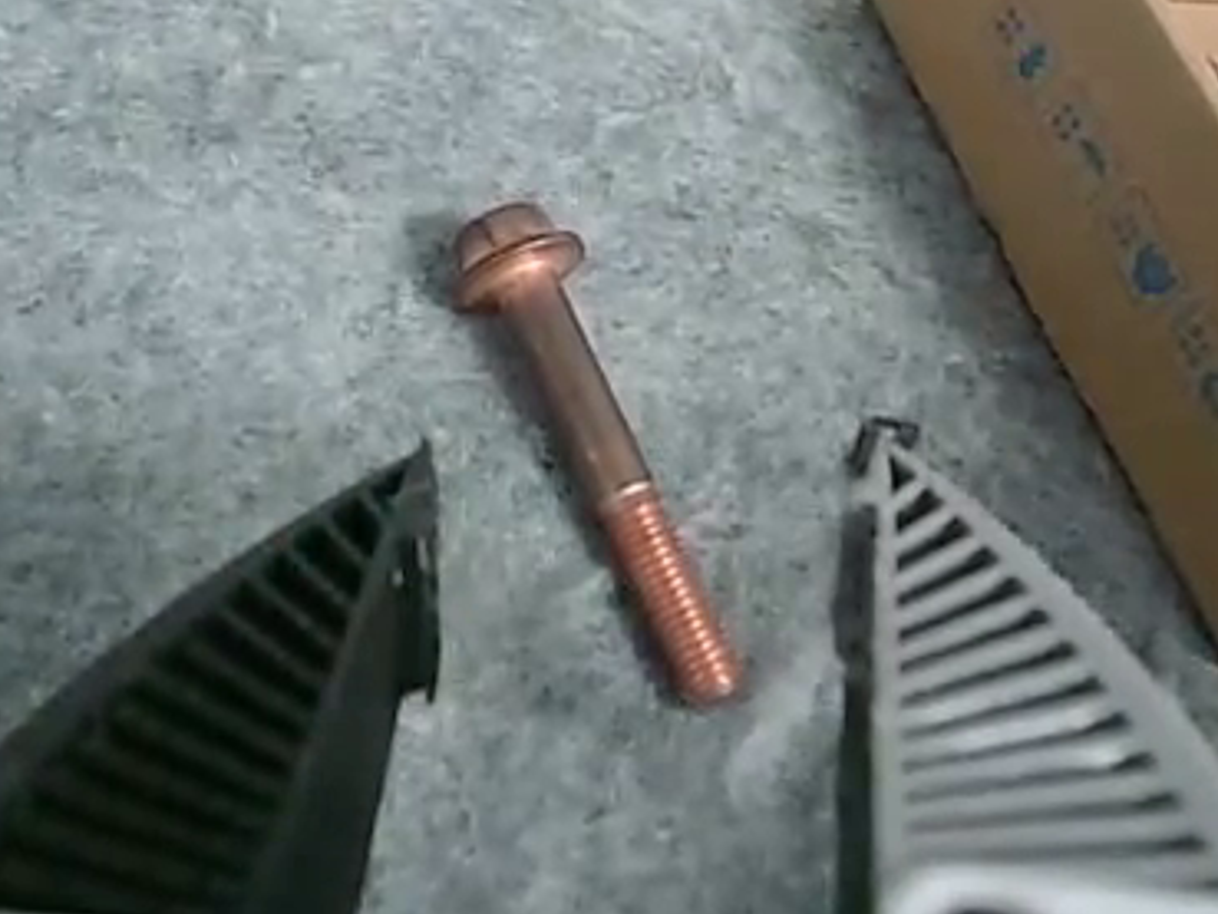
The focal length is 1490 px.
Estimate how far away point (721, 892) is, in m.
0.19
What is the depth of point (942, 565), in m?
0.11
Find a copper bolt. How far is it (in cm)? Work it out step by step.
Location: (599, 453)
Edges: (493, 208), (679, 698)
Apparent span = √((679 - 493)² + (698 - 208)²) = 524 px
Physical span ≈ 7.7 cm
Depth = focal length × physical span / apparent span = 1490 × 7.7 / 524 = 21.9 cm
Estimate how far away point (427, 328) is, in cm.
23.0
